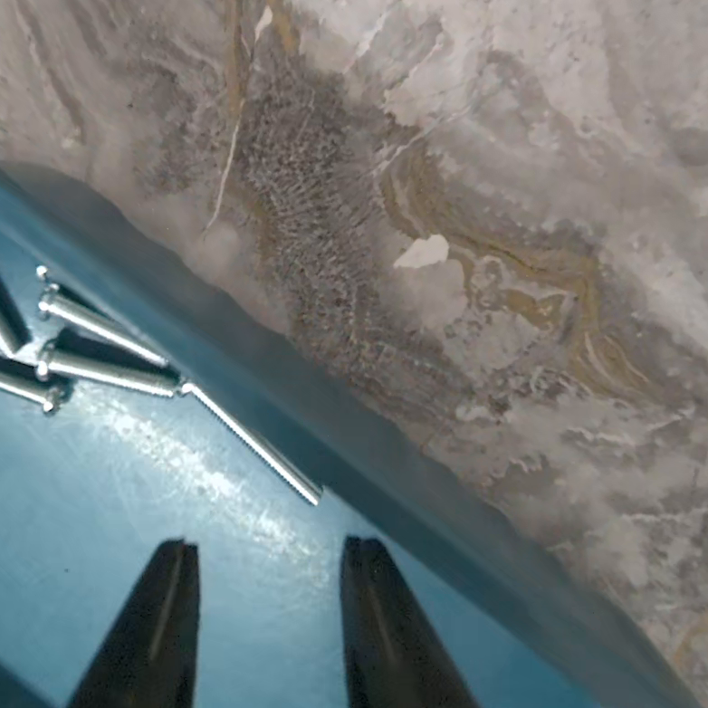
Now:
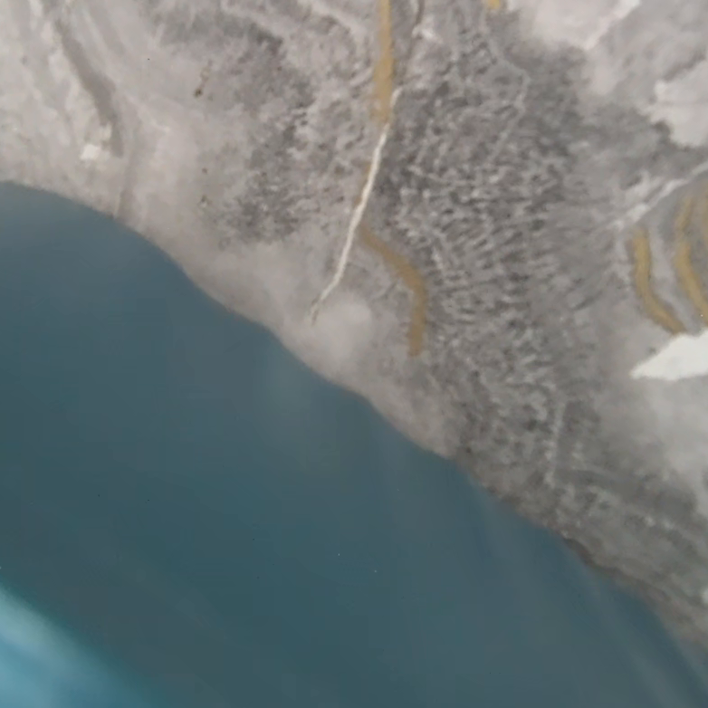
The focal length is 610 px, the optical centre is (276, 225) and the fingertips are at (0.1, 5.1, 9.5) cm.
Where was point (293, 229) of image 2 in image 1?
[188, 185]
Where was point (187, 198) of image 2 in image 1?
[125, 169]
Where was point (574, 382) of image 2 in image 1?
[360, 272]
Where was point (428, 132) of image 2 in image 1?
[262, 123]
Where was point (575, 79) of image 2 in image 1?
[340, 90]
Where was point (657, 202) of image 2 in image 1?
[394, 159]
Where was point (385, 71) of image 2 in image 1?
[235, 89]
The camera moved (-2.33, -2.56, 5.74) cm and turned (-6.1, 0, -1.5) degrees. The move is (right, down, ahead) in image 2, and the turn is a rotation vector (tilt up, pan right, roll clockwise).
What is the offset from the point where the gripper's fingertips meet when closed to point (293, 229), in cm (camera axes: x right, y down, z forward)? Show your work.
Same point in image 1: (188, 185)
Lens distortion: small
With the camera's turn undone = (188, 185) rotated by (6.1, 0, 1.5) degrees = (189, 117)
Shift in y = 117 - 229 = -112 px
Pixels from centre = 117 - 225 = -108 px
Depth = (focal length * move down - pixels from centre * move ahead) / shift = (610 * (-2.56) - (-108) * 5.74) / (-112) = (-1561.6 - (-619.92)) / (-112) = -941.68 / (-112) = 8.4 cm
Right of the camera = (x - centre x) * depth / focal length = (293 - 276) * 8.4 / 610 = 0.2 cm
Down from the camera = (y - centre y) * depth / focal length = (229 - 225) * 8.4 / 610 = 0.1 cm
Offset = (right, down, depth) - fingertips = (0.2, 0.1, 8.4) - (0.1, 5.1, 9.5) = (0.1, -5.0, -1.1) cm
Is that point where the fingertips would close? no
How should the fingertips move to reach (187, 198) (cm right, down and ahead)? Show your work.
Same point in image 1: (125, 169)
Lens distortion: small
With the camera's turn undone = (125, 169) rotated by (6.1, 0, 1.5) degrees = (125, 99)
Shift in y = 99 - 198 = -99 px
Pixels from centre = 99 - 225 = -126 px
Depth = (focal length * move down - pixels from centre * move ahead) / shift = (610 * (-2.56) - (-126) * 5.74) / (-99) = (-1561.6 - (-723.24)) / (-99) = -838.36 / (-99) = 8.5 cm
Right of the camera = (x - centre x) * depth / focal length = (187 - 276) * 8.5 / 610 = -1.2 cm
Down from the camera = (y - centre y) * depth / focal length = (198 - 225) * 8.5 / 610 = -0.4 cm
Offset = (right, down, depth) - fingertips = (-1.2, -0.4, 8.5) - (0.1, 5.1, 9.5) = (-1.3, -5.5, -1.0) cm
Is that point where the fingertips would close? no
